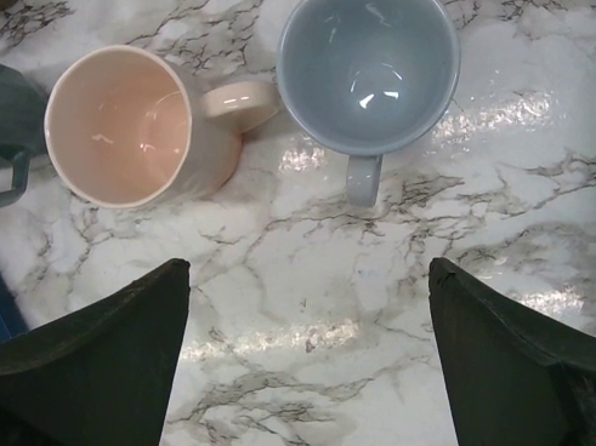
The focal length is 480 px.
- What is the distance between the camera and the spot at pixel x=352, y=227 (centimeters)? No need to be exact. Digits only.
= 32
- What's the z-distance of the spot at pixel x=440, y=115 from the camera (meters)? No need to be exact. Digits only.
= 0.21
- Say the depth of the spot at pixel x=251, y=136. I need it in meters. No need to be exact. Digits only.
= 0.33
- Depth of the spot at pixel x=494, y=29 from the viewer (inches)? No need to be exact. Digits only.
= 11
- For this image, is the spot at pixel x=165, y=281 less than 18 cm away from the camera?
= Yes
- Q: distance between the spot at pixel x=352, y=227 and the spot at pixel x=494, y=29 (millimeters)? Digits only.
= 156
